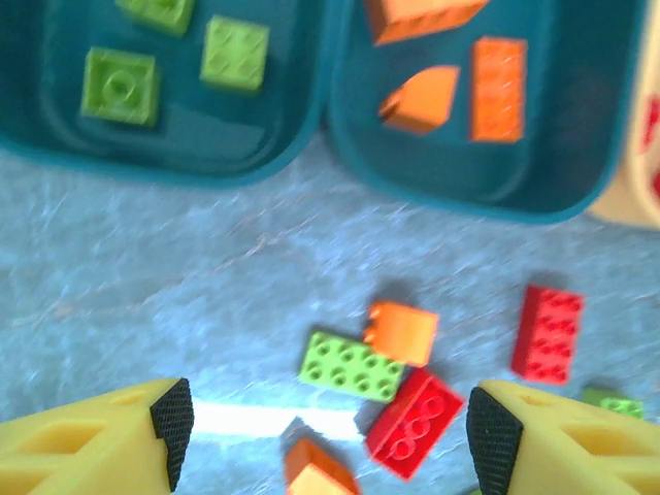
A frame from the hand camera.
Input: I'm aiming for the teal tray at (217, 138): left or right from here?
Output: Left.
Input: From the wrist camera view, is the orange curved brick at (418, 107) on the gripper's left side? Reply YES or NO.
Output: NO.
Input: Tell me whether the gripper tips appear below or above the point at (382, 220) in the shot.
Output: Below.
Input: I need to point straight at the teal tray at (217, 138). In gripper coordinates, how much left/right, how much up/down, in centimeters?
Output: 6.8 cm left, 2.6 cm up.
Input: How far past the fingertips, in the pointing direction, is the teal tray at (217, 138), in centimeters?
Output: 17.6 cm.
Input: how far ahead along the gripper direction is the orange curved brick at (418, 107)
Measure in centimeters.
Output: 17.3 cm.
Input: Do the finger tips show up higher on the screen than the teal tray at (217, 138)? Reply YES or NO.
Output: NO.
